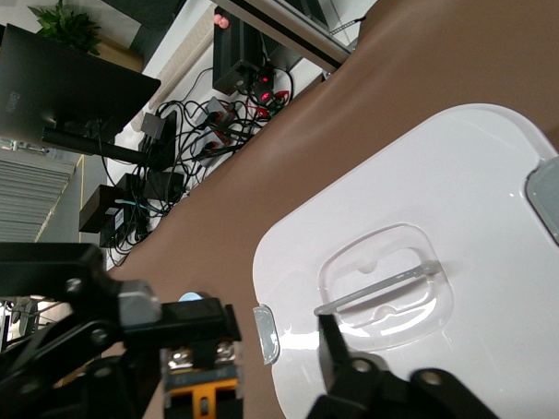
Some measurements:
[request] sideways + vertical offset from gripper axis to the switch at pixel column 199, row 386
Measure in m.
[reply] Left by 0.015m / down by 0.009m.
